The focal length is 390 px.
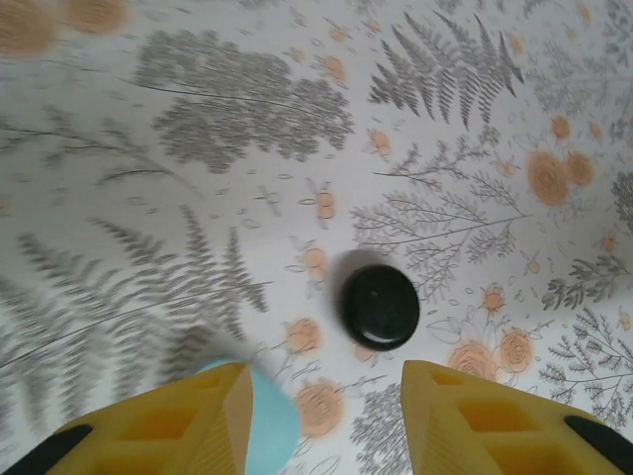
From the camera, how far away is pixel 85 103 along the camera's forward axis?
19.9 centimetres

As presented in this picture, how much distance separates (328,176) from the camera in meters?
0.24

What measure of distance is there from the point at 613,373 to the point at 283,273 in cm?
26.9

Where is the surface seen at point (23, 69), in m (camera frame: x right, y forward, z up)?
(-0.150, 0.192, 0.085)

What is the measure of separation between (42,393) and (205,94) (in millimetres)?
171

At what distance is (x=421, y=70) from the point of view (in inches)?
11.27

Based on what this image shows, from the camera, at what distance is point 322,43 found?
26.0 cm

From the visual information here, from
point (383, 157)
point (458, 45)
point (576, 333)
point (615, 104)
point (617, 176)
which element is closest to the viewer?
point (383, 157)

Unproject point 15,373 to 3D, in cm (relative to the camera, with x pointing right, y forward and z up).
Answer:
(-13.3, 16.6, -5.9)

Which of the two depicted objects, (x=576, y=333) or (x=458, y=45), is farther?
(x=458, y=45)

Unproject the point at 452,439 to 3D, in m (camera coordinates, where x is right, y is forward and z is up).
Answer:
(0.021, 0.062, -0.033)

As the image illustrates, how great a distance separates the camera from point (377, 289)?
21.4cm

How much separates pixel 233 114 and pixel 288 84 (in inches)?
1.68

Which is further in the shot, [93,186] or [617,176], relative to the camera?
[617,176]

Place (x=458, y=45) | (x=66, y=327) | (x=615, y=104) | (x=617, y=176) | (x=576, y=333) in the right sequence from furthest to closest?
(x=615, y=104) → (x=617, y=176) → (x=458, y=45) → (x=576, y=333) → (x=66, y=327)

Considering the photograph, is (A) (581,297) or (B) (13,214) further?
(A) (581,297)

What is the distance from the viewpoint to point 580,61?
14.16 inches

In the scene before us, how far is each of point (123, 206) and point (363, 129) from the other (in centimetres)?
15.4

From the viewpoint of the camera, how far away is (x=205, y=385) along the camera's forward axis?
0.262 feet

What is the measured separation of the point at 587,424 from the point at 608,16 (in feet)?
1.61

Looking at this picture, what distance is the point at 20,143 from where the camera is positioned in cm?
18.5

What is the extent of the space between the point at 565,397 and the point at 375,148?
0.723ft

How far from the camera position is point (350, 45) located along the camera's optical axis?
26.8cm
